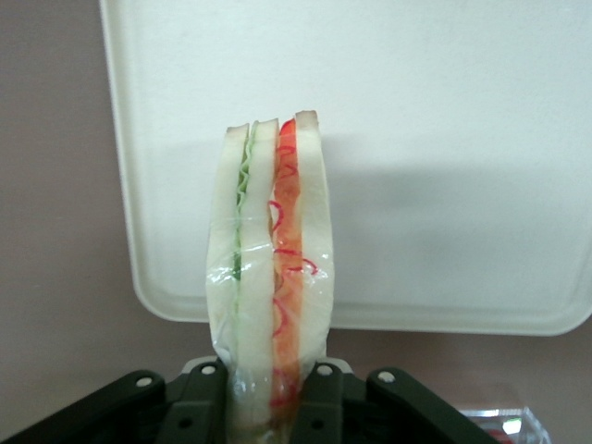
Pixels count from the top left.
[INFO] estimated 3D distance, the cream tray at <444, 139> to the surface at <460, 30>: 71 millimetres.
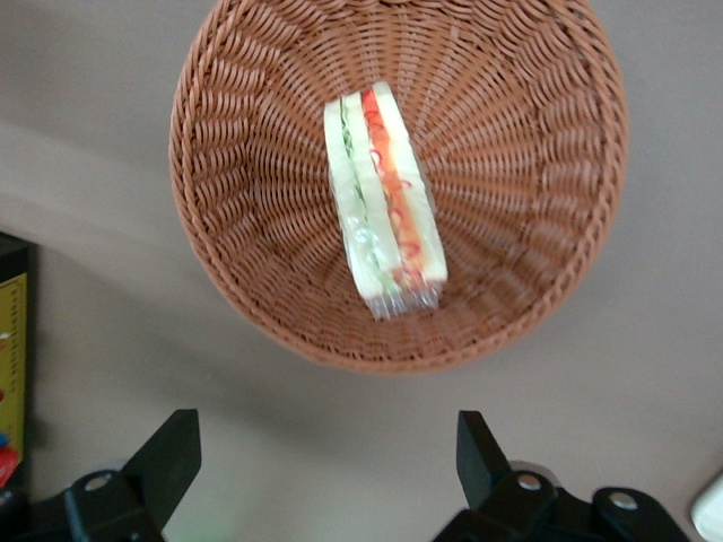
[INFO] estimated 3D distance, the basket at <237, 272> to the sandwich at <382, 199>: 137 millimetres.
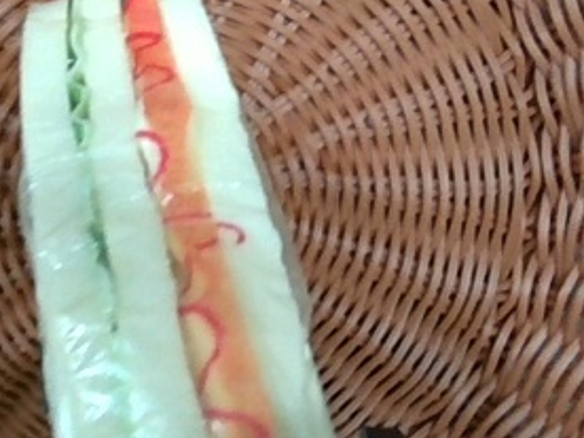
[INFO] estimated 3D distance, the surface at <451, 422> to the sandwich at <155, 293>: 141 millimetres.
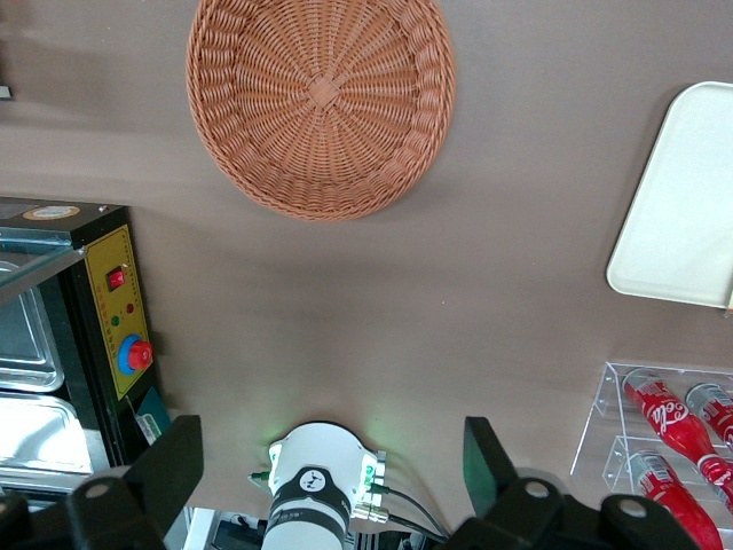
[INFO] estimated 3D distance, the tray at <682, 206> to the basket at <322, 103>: 463 millimetres.
